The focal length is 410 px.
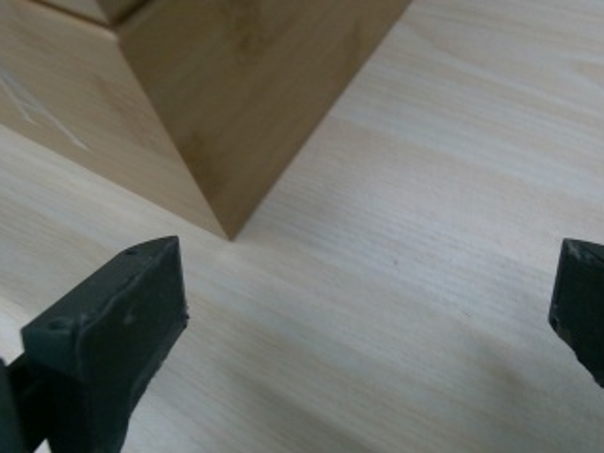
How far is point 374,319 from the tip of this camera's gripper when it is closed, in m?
0.019

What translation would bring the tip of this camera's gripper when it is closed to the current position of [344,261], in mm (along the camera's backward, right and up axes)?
(-14, -3, -2)

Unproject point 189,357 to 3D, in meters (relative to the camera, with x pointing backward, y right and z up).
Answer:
(-0.116, -0.031, -0.037)

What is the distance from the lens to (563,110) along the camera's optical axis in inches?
5.76

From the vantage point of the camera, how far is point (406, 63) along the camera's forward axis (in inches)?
6.54

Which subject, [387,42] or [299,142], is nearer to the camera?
[299,142]

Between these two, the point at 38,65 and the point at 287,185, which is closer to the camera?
the point at 38,65

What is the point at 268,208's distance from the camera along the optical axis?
5.43 inches

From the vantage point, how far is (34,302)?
130 mm

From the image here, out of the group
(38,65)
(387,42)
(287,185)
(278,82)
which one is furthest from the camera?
(387,42)

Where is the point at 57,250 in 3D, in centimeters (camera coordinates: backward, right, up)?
(-13.8, -7.9, -0.8)

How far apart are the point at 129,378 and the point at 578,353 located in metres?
0.086

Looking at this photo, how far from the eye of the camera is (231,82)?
0.101 m

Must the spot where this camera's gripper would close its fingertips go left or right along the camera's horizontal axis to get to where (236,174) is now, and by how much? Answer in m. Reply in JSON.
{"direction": "left", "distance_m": 0.035}

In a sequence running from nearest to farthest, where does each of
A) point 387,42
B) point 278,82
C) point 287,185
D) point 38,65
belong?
point 38,65
point 278,82
point 287,185
point 387,42

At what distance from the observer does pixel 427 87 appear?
15.8 centimetres

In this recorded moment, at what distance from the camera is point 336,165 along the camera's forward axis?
0.144 meters

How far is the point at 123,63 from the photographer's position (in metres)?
0.075

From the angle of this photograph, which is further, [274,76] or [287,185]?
[287,185]

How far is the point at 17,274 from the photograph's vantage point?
0.135 metres

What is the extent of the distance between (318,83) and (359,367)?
9.2 centimetres

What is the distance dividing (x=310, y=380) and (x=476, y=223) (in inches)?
2.77

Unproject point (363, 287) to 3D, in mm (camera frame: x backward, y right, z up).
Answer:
(-121, 18, -18)

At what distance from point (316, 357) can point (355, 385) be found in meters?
0.013

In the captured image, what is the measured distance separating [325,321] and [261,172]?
50 mm

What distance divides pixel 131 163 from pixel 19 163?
0.224ft

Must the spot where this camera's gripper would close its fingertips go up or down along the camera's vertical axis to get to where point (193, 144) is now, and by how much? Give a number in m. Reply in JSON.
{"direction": "up", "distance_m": 0.028}
